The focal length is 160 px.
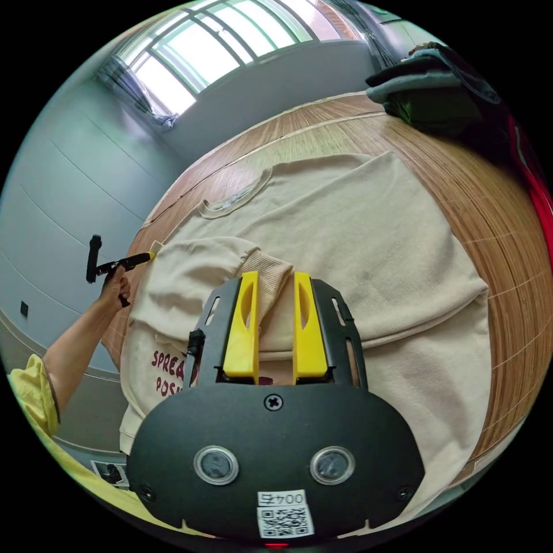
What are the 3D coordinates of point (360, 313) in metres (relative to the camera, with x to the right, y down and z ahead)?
(0.084, 0.032, 0.149)

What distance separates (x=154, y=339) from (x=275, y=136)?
872 mm

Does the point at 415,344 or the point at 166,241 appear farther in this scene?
the point at 166,241

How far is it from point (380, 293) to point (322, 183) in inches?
9.09

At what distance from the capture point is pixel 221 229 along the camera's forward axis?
34.7 cm

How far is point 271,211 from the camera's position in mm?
281

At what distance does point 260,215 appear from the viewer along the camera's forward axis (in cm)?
29.7

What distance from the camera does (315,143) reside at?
0.373m

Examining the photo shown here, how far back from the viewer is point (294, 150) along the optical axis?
16.02 inches

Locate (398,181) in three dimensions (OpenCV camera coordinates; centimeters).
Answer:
(19.6, -16.2, 18.6)

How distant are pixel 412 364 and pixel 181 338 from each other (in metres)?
0.302

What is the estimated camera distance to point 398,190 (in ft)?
0.599

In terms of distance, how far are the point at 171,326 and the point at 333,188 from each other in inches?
14.71

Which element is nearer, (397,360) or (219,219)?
(397,360)

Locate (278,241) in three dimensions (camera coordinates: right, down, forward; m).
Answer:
(0.001, -0.064, 0.244)

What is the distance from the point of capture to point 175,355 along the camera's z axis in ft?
0.807

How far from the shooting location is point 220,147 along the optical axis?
1.050 metres

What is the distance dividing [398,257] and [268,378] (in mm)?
201

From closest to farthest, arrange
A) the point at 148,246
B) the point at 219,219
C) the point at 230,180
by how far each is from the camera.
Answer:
1. the point at 219,219
2. the point at 230,180
3. the point at 148,246

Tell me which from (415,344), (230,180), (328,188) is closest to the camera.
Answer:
(415,344)

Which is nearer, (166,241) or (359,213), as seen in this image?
(359,213)

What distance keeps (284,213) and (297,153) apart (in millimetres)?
292

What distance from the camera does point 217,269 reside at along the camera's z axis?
226mm
